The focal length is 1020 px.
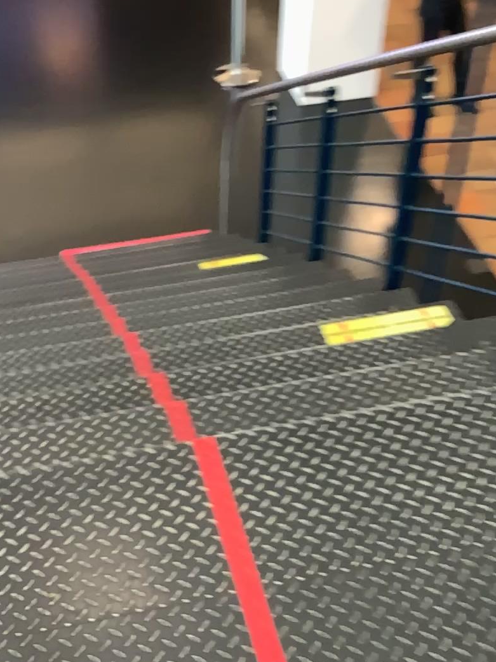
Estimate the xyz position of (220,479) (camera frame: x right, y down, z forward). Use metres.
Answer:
(-0.06, 0.30, 2.03)

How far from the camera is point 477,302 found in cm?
330

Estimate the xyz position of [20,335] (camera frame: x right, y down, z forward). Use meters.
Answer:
(-0.83, 0.02, 3.66)

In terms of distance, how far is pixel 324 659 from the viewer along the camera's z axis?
1.75 meters

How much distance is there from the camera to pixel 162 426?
2.38m

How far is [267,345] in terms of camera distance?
3.02 meters

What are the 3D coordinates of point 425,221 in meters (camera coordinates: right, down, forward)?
(0.60, -0.37, 3.56)

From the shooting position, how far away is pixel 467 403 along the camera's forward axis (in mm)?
2256

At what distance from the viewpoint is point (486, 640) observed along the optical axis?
5.86ft

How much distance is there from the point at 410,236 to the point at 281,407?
143 centimetres

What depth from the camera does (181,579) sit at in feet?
6.11

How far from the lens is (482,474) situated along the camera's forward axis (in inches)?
82.1

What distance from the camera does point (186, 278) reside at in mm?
4575

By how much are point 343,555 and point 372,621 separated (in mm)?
149

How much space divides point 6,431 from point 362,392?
882 millimetres
